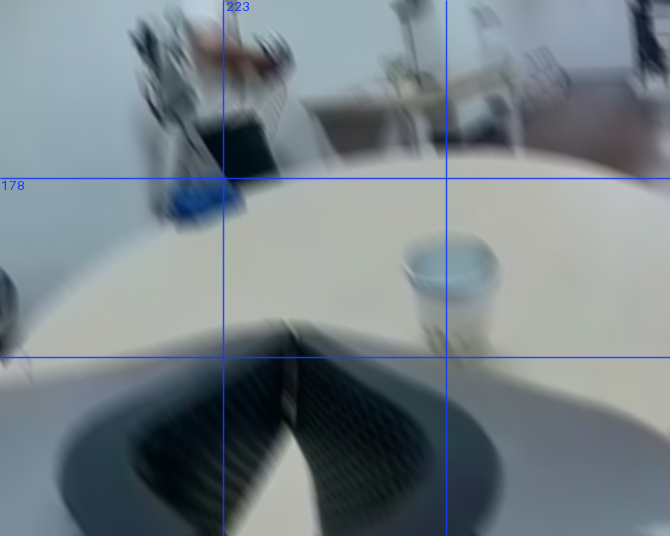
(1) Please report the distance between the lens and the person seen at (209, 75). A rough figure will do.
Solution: Somewhere near 1.2 m.
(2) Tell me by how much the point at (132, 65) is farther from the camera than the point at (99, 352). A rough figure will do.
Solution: 1.0 m, approximately.
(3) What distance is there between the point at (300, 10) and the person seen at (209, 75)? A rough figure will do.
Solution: Close to 1.1 m.
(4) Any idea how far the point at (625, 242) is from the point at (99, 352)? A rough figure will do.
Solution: Around 0.6 m, point to point.
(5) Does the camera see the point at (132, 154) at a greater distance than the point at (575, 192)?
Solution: Yep
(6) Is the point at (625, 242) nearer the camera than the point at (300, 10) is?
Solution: Yep
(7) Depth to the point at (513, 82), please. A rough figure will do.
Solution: Approximately 1.8 m.
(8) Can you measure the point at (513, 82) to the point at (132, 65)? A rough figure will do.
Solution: Estimated: 2.1 m.
